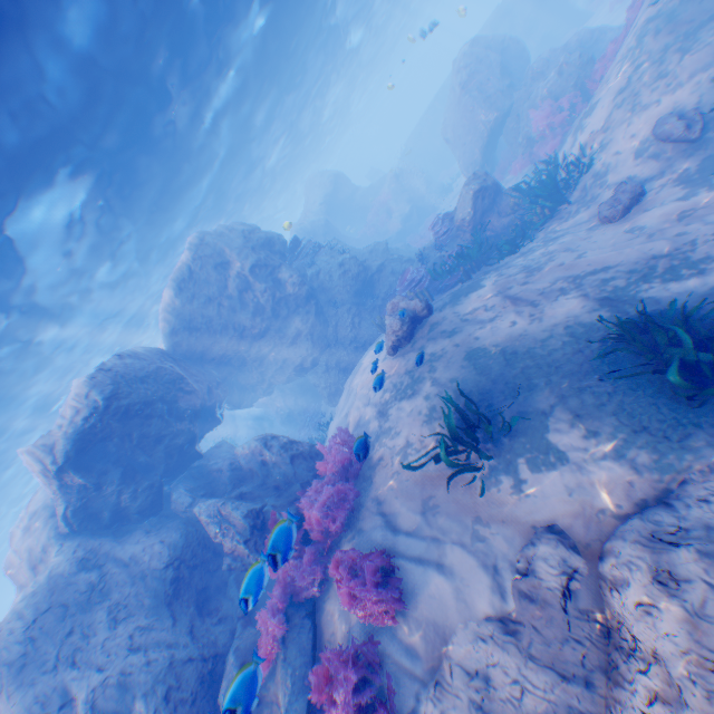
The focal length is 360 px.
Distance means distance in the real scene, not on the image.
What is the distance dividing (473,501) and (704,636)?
285cm

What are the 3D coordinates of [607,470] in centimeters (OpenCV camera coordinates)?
(349, 158, 498)

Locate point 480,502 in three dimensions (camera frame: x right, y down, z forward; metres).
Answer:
(1.98, 2.34, 5.73)

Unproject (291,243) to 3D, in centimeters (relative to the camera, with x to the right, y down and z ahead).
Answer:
(-313, -543, 1711)

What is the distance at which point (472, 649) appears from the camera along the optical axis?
4742mm

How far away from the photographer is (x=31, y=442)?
22531mm

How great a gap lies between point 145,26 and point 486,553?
47.9 ft

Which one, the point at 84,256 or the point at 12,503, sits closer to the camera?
the point at 84,256

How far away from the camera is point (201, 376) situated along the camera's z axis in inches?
539

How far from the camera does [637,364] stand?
5547mm

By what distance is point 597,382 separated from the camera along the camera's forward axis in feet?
18.9

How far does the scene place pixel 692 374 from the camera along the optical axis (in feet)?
16.0

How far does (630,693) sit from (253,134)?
25953 mm

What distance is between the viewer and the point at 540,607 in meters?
4.60

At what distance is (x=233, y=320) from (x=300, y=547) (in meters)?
9.96

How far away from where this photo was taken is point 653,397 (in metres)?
5.12

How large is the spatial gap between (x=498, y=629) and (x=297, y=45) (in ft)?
80.8

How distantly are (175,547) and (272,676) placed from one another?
3.98 meters

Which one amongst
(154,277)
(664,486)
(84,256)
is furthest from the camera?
(154,277)

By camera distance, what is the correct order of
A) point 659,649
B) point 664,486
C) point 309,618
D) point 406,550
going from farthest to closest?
point 309,618 → point 406,550 → point 664,486 → point 659,649

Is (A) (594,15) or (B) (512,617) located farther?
(A) (594,15)

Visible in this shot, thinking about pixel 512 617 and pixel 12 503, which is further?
pixel 12 503

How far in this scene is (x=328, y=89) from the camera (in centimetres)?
2927
